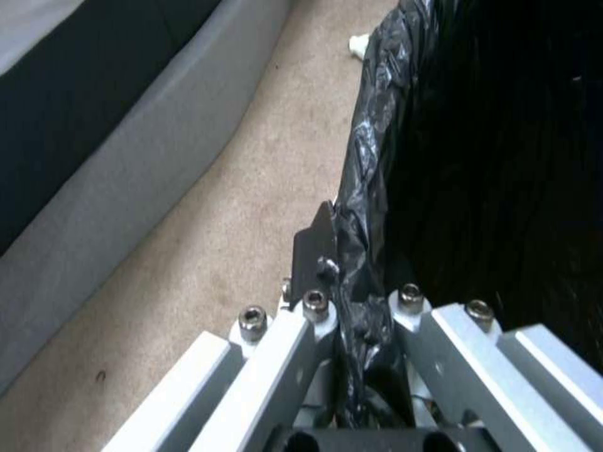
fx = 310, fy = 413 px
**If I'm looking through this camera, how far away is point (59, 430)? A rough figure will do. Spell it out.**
Forty-seven centimetres.

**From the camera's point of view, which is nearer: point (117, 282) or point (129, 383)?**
Point (129, 383).

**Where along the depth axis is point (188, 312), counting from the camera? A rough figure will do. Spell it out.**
Fifty-two centimetres.

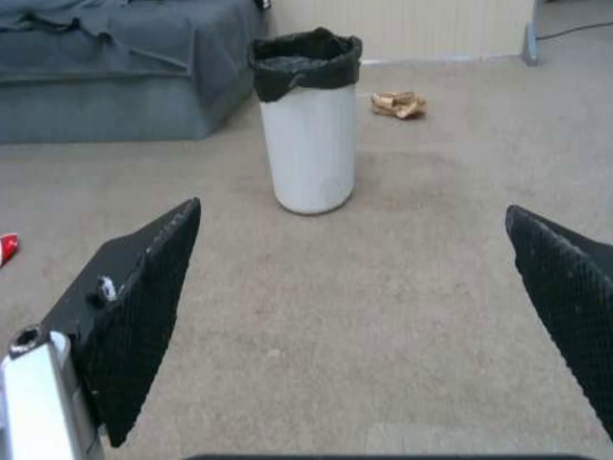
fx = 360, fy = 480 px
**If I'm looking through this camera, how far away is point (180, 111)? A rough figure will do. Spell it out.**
One hundred nineteen centimetres.

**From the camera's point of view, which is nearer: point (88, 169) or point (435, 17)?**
Point (88, 169).

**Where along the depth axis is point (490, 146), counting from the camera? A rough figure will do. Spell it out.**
One hundred one centimetres.

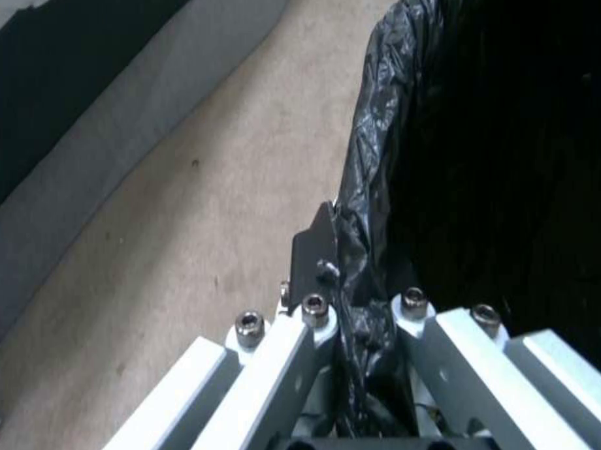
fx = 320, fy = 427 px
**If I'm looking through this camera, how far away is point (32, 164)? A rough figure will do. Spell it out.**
Fifty centimetres.

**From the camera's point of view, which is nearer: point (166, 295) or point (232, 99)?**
Point (166, 295).

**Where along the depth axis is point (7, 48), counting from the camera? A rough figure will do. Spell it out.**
Thirty-nine centimetres.

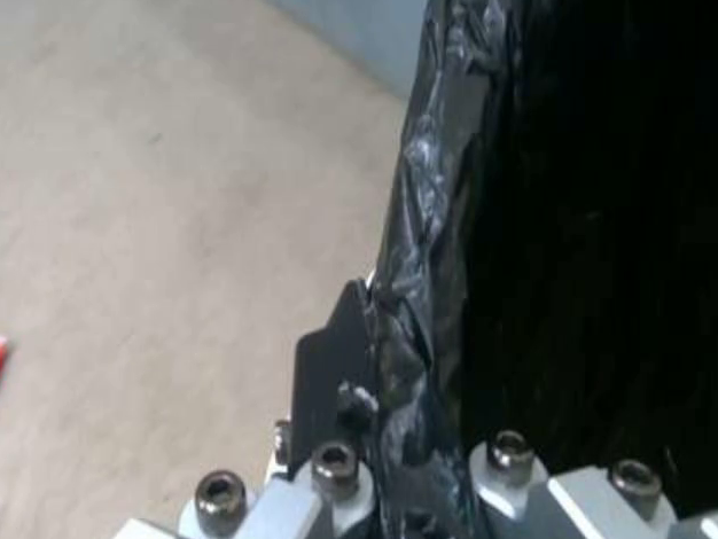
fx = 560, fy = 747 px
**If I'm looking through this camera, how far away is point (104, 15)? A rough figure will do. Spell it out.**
Ninety centimetres.

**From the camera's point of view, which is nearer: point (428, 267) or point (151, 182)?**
Point (428, 267).

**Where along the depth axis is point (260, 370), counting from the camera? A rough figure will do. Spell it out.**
Fifty-two centimetres.

